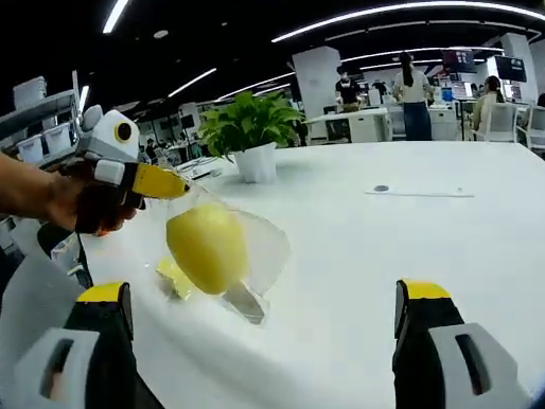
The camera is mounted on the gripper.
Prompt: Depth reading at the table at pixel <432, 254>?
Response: 10.8 inches from the camera.

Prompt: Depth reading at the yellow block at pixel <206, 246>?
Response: 5.7 inches from the camera.

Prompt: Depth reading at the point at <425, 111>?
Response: 79.6 inches from the camera.

